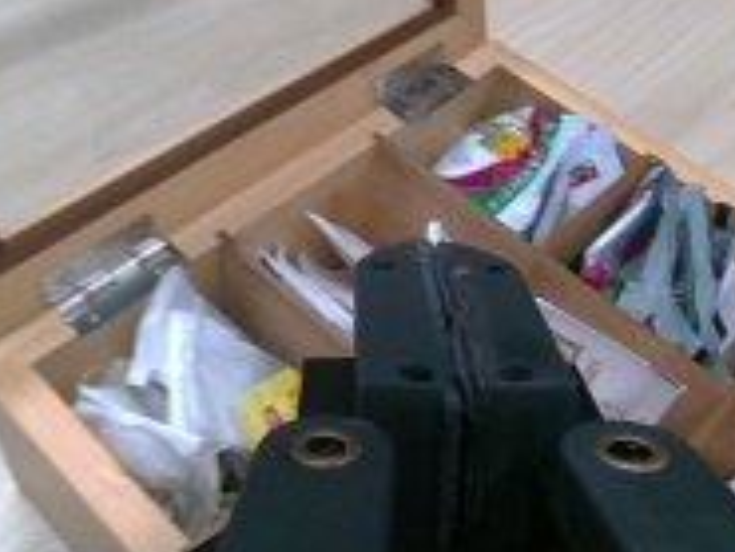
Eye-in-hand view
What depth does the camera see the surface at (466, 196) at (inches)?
roughly 11.2 in
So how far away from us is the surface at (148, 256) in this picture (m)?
roughly 0.255 m
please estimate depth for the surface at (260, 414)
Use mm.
roughly 236 mm
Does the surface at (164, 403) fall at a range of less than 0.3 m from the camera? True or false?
true
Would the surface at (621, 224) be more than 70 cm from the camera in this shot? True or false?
false
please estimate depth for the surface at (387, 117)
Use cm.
roughly 30.7 cm
